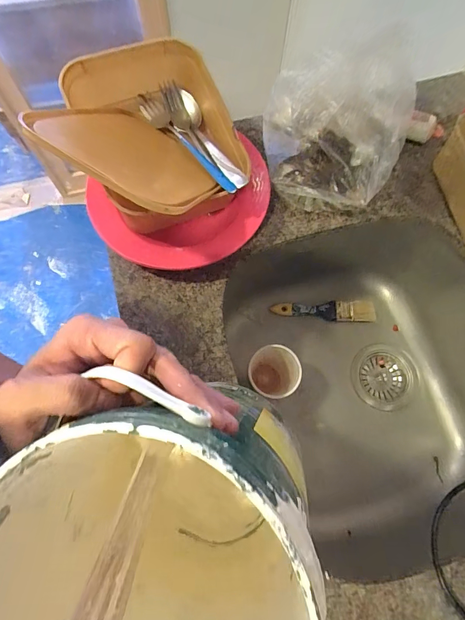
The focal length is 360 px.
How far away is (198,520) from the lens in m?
0.335

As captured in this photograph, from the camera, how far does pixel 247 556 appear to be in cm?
31.6

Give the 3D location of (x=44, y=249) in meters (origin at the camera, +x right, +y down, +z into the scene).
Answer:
(-0.785, -0.251, 1.505)

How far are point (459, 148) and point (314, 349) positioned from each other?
35.7cm

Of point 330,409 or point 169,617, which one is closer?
point 169,617

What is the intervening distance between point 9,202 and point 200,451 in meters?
1.811

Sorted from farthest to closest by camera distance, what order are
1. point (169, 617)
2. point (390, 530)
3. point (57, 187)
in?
1. point (57, 187)
2. point (390, 530)
3. point (169, 617)

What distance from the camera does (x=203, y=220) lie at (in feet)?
1.500

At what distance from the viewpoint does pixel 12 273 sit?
1447mm

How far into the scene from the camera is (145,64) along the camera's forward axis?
1.411ft

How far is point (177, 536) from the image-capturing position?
0.334m

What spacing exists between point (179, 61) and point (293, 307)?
0.401 metres

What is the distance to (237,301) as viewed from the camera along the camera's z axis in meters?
0.633

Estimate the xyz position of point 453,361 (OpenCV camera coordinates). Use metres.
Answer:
(0.471, 0.110, 0.767)

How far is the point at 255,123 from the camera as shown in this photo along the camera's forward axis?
1.762ft

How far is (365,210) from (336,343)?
0.251 meters

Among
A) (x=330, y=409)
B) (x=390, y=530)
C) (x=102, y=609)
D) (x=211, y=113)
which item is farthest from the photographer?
(x=330, y=409)

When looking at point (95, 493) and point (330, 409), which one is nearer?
point (95, 493)

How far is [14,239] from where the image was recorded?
152.6 centimetres

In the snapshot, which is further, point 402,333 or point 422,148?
point 402,333

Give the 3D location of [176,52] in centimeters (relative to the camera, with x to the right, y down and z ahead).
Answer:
(-6.6, -30.4, 42.6)

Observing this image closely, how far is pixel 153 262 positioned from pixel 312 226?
211mm

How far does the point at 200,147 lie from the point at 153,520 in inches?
15.92
